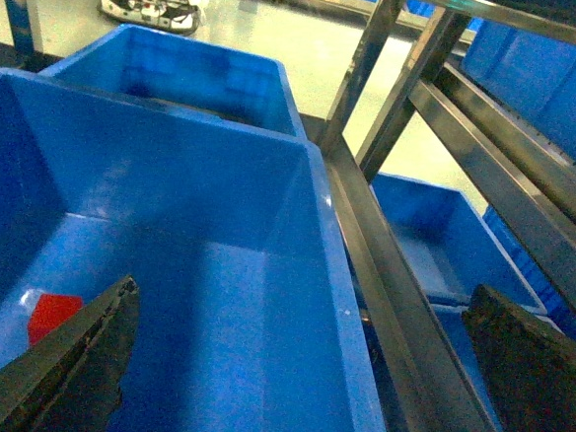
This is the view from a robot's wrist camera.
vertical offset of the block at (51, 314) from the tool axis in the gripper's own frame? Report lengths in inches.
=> 7.4 inches down
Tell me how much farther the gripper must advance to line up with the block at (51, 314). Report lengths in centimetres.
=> Roughly 16.9 centimetres
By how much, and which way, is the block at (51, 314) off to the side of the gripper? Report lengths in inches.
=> 8.0 inches left
